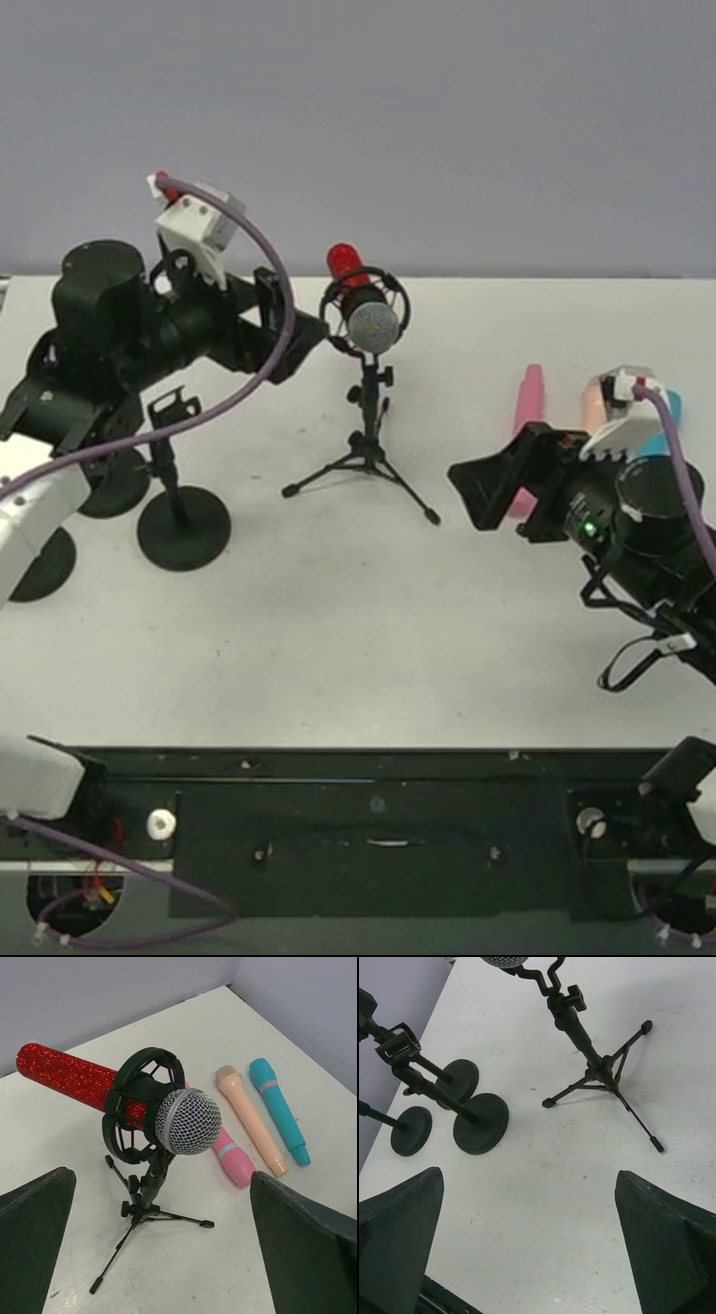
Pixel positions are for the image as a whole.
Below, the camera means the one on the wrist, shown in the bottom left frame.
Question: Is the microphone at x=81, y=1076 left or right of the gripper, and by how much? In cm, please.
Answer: left by 7.9 centimeters

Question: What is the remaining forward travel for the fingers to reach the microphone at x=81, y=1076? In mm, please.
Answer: 147 millimeters

